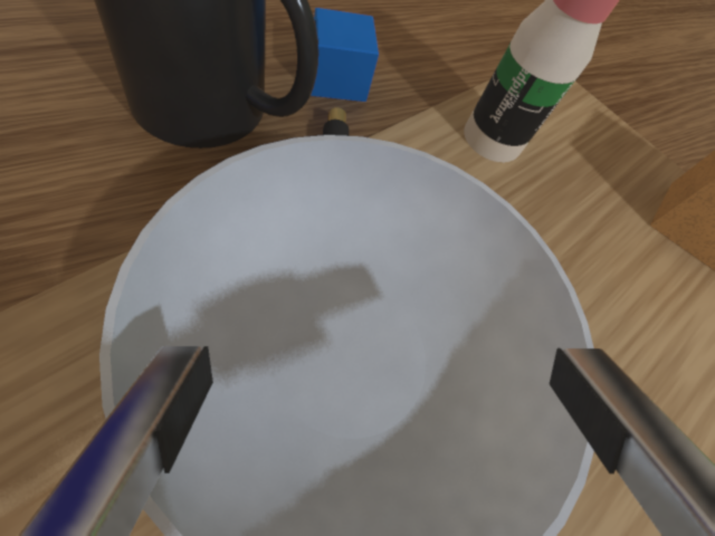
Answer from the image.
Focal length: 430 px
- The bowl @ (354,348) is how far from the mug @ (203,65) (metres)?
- Approximately 0.149 metres.
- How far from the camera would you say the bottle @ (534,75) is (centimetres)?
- 23.0 centimetres, roughly.
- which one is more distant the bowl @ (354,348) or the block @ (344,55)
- The block.
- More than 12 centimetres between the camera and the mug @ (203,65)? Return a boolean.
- true
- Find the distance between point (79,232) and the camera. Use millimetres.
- 205 millimetres.
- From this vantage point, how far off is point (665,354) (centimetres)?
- Looks like 23.8 centimetres.
